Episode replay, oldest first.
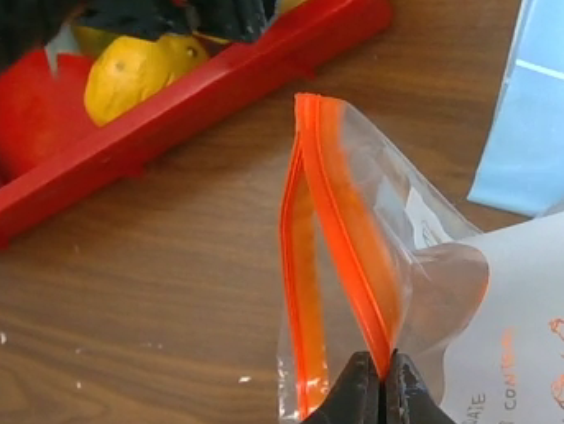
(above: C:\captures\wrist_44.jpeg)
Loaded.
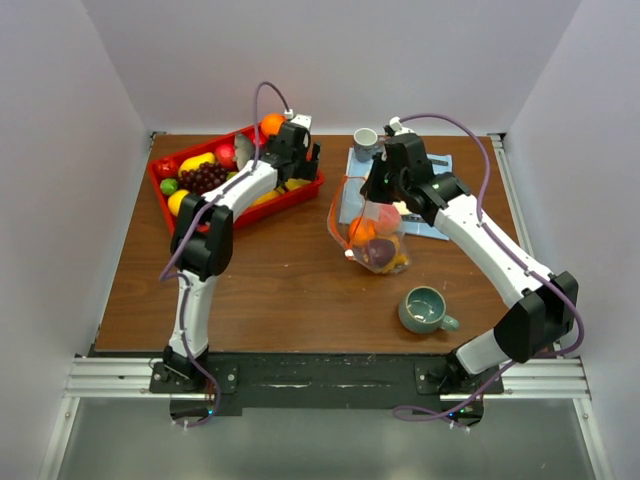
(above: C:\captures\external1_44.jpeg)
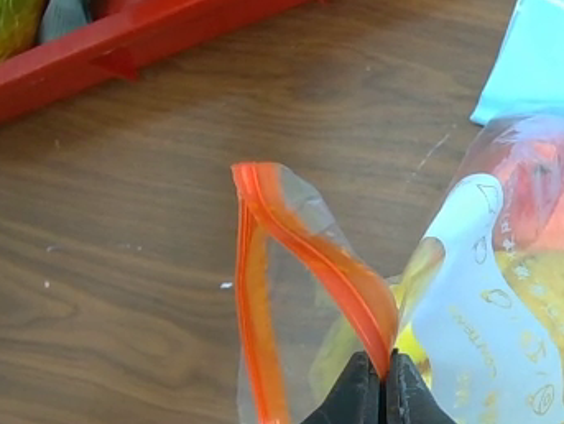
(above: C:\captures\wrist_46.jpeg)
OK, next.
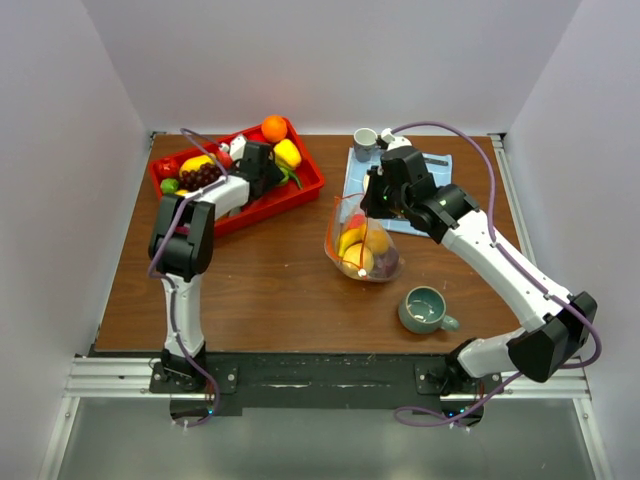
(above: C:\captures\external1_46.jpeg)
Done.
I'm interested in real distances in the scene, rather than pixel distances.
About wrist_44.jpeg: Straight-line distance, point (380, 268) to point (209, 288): 32.9 cm.
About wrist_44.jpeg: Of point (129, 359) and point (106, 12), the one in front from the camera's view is point (106, 12).
